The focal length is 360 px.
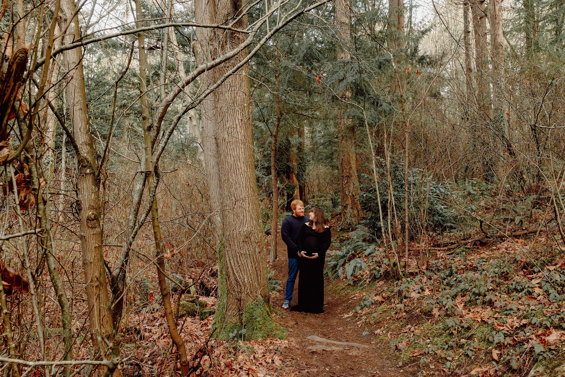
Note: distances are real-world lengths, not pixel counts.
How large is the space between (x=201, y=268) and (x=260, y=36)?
583 centimetres

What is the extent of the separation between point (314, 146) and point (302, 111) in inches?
138

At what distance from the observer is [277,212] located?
11289mm

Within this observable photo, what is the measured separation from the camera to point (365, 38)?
10.4m

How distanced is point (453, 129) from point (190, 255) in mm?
7211

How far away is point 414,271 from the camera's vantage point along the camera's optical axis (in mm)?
6461

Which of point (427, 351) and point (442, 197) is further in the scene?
point (442, 197)

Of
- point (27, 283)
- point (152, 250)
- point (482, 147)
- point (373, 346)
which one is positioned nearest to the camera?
point (27, 283)

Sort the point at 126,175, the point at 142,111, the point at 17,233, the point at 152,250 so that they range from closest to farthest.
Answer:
1. the point at 17,233
2. the point at 142,111
3. the point at 152,250
4. the point at 126,175

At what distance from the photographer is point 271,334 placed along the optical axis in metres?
5.31

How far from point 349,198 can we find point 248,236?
6729 millimetres

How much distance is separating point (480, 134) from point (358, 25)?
16.2 ft

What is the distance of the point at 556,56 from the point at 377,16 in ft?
20.5

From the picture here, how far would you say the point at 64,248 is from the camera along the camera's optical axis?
4.38m

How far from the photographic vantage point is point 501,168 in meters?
8.17

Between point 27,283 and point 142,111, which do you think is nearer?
point 27,283

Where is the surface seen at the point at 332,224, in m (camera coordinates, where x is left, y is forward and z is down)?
(-1.95, 13.80, 1.40)

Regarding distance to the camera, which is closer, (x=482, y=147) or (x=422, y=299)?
(x=422, y=299)

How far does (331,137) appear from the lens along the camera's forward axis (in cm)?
1312

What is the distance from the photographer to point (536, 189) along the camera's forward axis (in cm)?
732

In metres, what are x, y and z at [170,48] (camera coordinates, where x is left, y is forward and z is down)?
(1.22, 3.86, -1.52)

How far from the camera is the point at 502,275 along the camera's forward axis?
5312mm

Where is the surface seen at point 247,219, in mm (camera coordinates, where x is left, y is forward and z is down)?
(545, 5477, 474)
